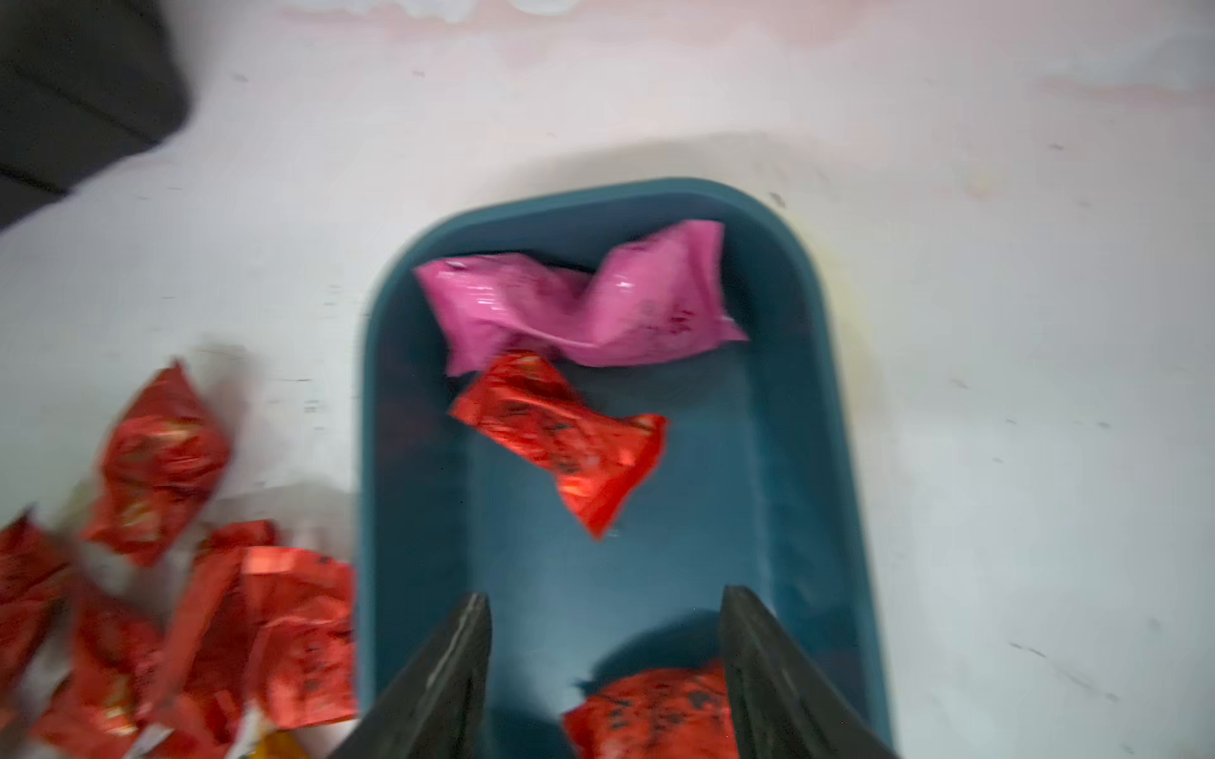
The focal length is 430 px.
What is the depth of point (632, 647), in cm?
19.7
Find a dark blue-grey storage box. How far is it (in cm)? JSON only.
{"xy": [740, 512], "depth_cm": 19.8}
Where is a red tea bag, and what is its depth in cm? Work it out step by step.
Location: (521, 401)
Edges: (494, 362), (637, 484)
Size in pixels = sqrt((637 - 494)^2 + (484 - 362)^2) = 188 px
Real size ≈ 8.0 cm
Depth = focal length * real size / size in pixels = 430 * 8.0 / 188 = 18.3 cm
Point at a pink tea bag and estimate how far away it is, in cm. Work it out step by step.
Location: (638, 314)
Edges: (441, 328), (720, 284)
Size in pixels = sqrt((720 - 441)^2 + (328 - 284)^2) = 282 px
Real size ≈ 11.9 cm
Depth = focal length * real size / size in pixels = 430 * 11.9 / 282 = 18.1 cm
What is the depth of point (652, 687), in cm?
17.2
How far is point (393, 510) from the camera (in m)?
0.17
